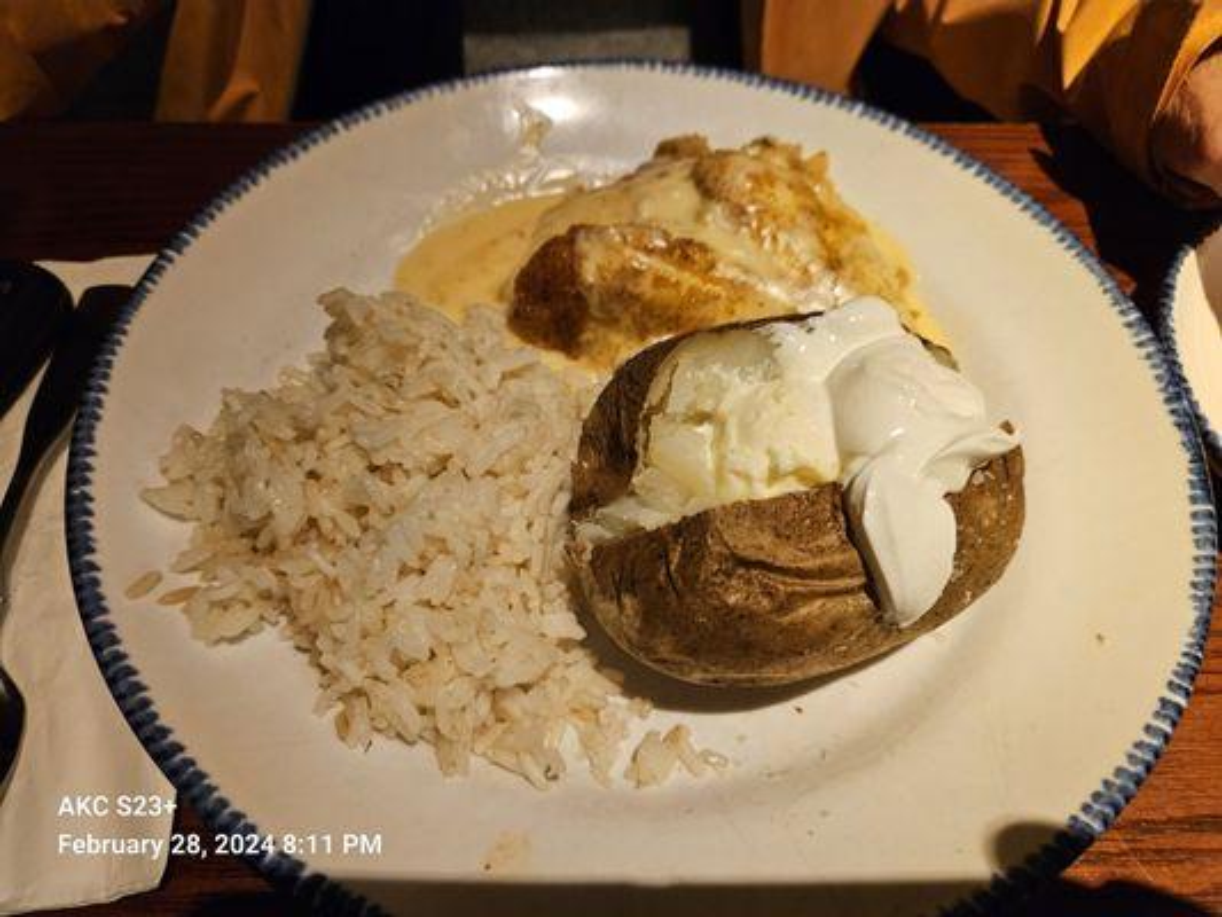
| the white rice at (406,542) camera distance | 15 in. |
| the baked potato at (760,560) camera distance | 14 in. |
| the surface at (283,58) camera distance | 23 in. |
